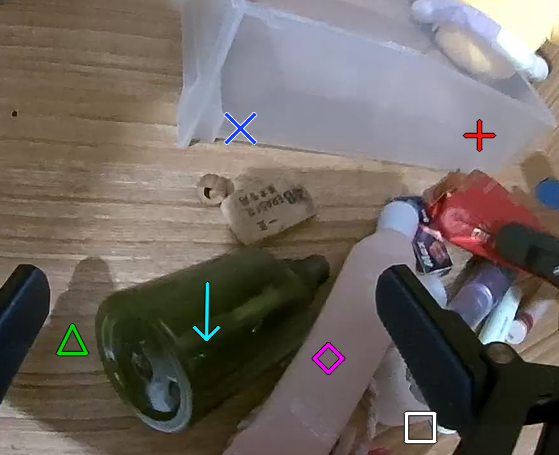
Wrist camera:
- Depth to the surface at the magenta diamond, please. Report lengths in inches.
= 4.9
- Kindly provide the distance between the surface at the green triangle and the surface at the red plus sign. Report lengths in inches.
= 9.7
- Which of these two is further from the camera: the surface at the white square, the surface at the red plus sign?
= surface at the red plus sign
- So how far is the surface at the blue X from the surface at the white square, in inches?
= 6.5
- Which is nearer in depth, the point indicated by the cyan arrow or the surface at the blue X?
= point indicated by the cyan arrow
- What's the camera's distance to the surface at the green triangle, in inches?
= 4.6
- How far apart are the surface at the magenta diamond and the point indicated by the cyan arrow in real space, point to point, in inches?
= 1.9
